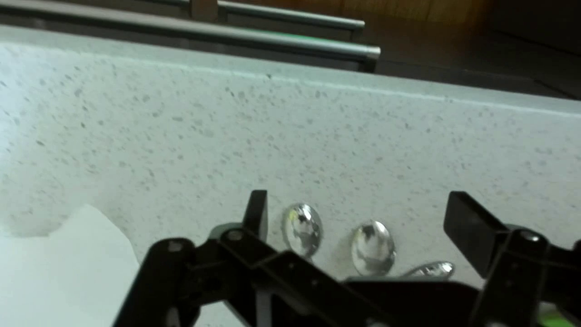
Find the distance between the point at column 386, row 106 and the camera. Roughly is fine. Reply in plain English.
20 cm from the camera.
Identify whichever of the counter at column 317, row 136 and the point at column 283, row 269 lies farther from the camera. Reply in plain English. (Use "not visible" if it's out of view.)
I'd go with the counter at column 317, row 136.
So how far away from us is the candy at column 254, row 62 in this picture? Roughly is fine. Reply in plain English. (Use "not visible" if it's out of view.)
not visible
